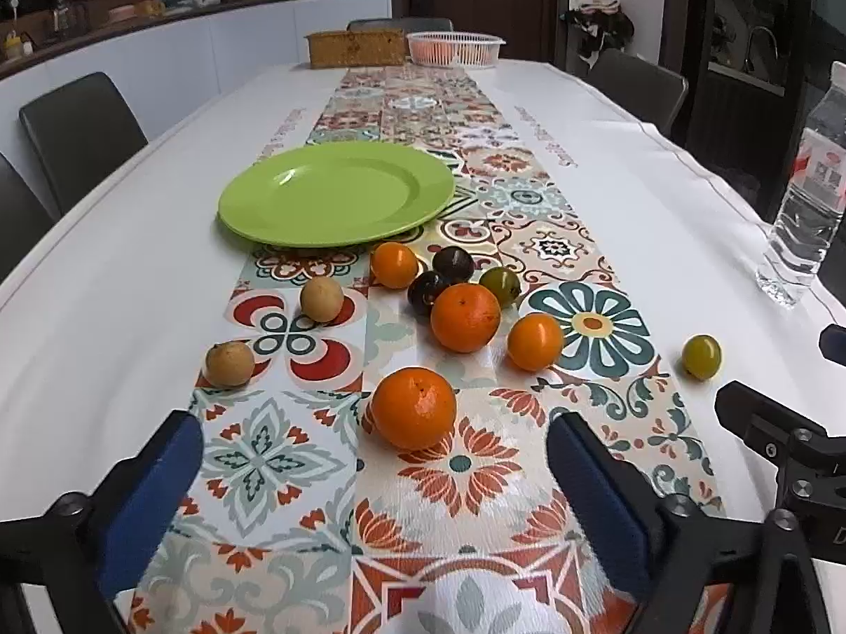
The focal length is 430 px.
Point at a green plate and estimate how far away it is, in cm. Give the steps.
Pixel: (334, 204)
Edge pixels: (217, 203), (455, 185)
Apparent span = sqrt((455 - 217)^2 + (203 - 185)^2) = 239 px
Physical span ≈ 22.1 cm
Distance from the camera = focal length * physical span / apparent span = 430 * 22.1 / 239 = 39.8 cm
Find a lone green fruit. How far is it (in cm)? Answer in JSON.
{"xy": [700, 356], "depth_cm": 20.9}
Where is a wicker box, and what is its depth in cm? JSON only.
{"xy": [355, 47], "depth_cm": 100.4}
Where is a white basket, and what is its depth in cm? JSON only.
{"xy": [455, 47], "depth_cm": 97.0}
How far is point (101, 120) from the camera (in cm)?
95.0
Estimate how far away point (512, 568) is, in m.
0.151
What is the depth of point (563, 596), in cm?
13.7
